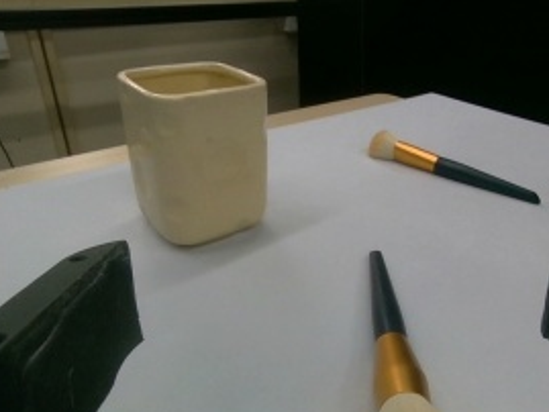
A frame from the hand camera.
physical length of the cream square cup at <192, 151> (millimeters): 133
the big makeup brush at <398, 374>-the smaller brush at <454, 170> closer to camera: big makeup brush
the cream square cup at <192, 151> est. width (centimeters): 9.2
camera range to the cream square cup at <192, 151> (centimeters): 27.3
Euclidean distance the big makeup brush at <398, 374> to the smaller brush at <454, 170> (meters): 0.279
